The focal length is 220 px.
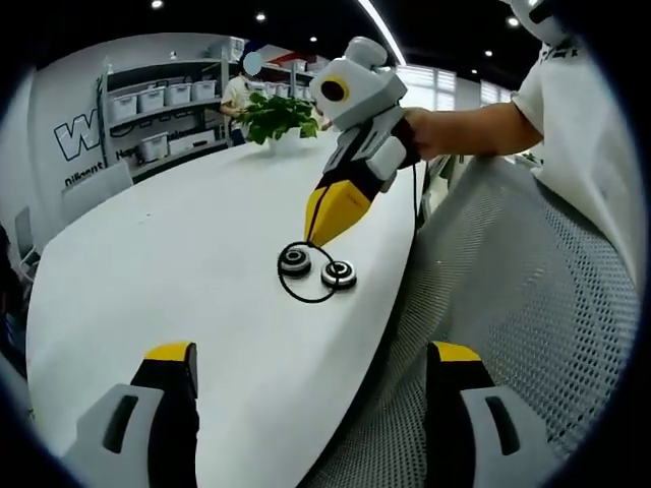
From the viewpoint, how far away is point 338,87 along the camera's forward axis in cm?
14.9

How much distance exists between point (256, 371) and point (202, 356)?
0.059m

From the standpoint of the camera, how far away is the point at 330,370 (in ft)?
0.555

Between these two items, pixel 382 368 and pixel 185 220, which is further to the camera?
pixel 185 220

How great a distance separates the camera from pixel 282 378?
16.0 centimetres

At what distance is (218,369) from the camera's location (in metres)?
0.160

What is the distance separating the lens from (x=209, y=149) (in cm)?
229.6

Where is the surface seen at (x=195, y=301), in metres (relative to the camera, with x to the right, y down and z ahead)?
(-0.151, 0.065, 0.225)

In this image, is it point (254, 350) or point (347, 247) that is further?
point (347, 247)

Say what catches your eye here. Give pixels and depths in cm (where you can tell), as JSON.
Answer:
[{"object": "wall", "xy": [62, 101]}, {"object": "shelving", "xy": [163, 112], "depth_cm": 139.6}]

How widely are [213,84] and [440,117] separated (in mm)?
2611

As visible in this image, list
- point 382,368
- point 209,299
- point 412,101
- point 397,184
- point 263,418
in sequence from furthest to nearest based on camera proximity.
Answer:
1. point 412,101
2. point 397,184
3. point 209,299
4. point 382,368
5. point 263,418

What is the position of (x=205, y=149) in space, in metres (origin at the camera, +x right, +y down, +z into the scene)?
(-1.448, -1.244, 2.254)

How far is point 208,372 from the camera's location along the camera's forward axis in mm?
156

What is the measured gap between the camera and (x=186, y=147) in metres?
1.958

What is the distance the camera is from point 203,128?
2251 mm

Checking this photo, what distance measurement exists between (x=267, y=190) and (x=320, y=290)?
0.358m

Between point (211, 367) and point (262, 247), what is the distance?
195 mm
